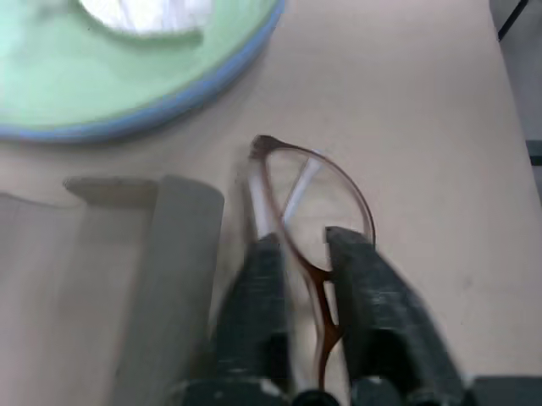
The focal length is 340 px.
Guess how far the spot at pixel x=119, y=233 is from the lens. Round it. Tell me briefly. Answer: I'd estimate 5 inches.
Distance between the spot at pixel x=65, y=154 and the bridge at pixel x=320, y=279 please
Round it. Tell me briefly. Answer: It's about 5 inches.
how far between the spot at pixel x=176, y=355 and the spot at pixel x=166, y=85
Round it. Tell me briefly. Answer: It comes to 4 inches.
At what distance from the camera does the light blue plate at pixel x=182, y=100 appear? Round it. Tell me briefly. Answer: About 6 inches from the camera.
